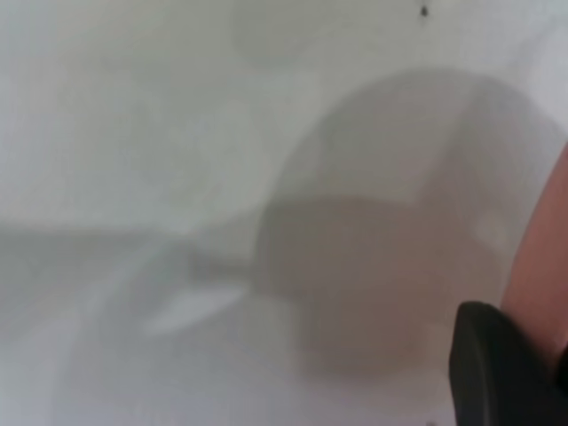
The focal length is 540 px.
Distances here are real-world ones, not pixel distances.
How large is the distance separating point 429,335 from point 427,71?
0.114 m

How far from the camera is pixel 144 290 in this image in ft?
0.610

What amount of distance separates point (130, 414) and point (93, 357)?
0.075 feet

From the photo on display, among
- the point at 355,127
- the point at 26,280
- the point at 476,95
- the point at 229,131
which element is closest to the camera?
the point at 26,280

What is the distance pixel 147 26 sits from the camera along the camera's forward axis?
0.191 metres

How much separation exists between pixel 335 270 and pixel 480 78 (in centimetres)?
11.3

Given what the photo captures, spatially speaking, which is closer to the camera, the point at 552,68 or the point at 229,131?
the point at 229,131

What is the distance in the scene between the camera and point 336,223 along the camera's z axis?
0.217m

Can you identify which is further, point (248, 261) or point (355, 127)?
point (355, 127)

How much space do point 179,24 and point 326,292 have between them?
0.372 feet

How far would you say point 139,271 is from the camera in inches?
7.31

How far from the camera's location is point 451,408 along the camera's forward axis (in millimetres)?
234

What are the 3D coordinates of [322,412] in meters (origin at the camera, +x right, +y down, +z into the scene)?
(0.013, 0.074, 0.210)

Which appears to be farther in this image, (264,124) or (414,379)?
(414,379)

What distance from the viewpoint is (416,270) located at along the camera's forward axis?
9.04 inches

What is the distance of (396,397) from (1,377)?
0.477ft

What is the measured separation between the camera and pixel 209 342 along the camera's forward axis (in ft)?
0.637

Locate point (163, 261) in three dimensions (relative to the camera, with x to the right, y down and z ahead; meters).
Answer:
(-0.044, 0.015, 0.189)

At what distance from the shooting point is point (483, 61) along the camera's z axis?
9.79 inches

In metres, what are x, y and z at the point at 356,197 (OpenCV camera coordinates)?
(0.027, -0.009, 0.221)

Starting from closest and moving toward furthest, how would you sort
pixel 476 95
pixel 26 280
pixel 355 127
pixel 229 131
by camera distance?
pixel 26 280 → pixel 229 131 → pixel 355 127 → pixel 476 95

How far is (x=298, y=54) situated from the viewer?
8.43 inches

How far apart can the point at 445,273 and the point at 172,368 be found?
12.1 cm
